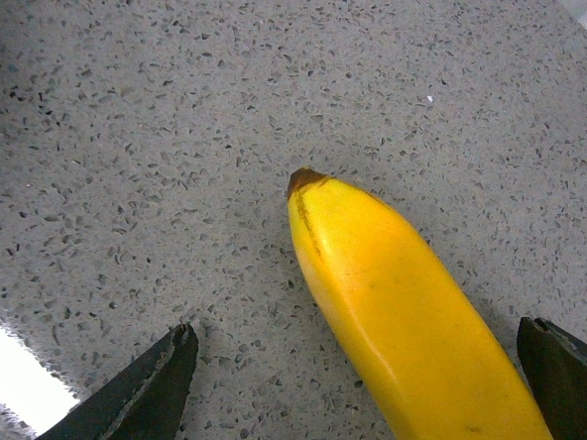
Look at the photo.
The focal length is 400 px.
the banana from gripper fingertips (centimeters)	1.7
